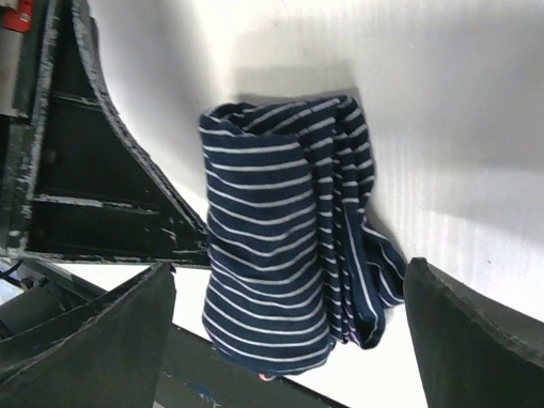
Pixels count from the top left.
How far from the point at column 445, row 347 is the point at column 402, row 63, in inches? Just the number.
3.9
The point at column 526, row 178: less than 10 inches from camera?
Yes.
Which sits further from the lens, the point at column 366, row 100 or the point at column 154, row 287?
point at column 366, row 100
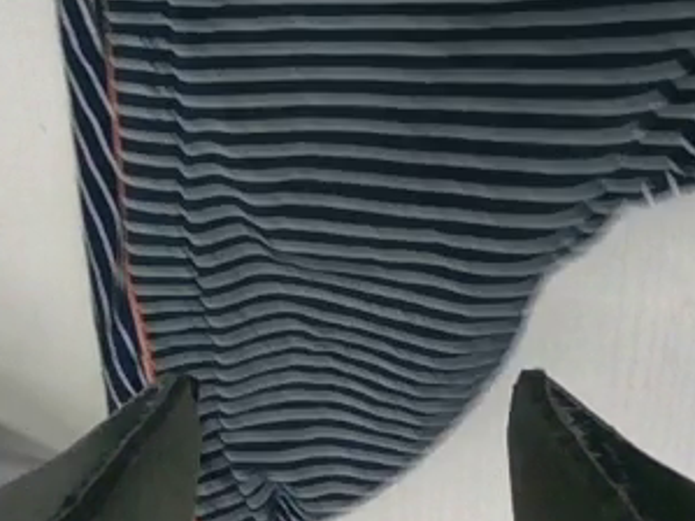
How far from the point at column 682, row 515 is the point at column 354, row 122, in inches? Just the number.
7.0
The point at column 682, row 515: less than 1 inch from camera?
No.
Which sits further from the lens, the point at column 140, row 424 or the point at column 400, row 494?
point at column 400, row 494
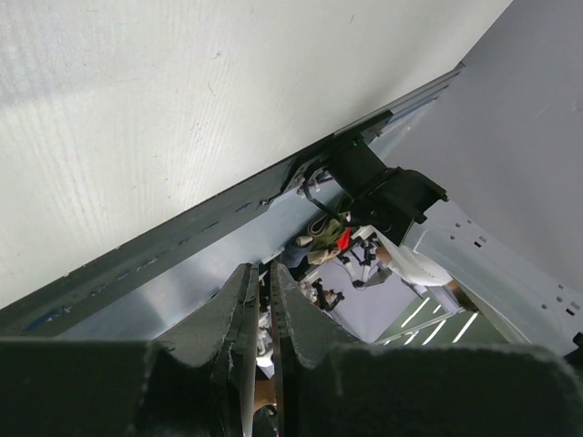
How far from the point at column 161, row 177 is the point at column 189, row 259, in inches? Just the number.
9.1
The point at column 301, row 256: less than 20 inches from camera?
No.
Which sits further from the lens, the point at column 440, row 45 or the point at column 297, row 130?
point at column 440, row 45
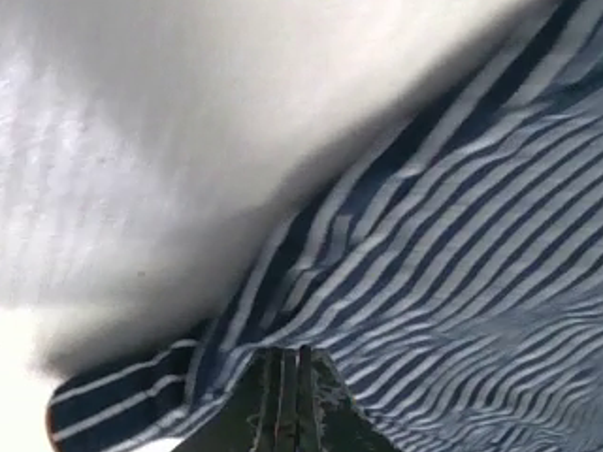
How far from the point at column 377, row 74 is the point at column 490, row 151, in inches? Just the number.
1.1
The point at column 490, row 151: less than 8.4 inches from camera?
Yes.
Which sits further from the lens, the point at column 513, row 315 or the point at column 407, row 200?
point at column 513, row 315
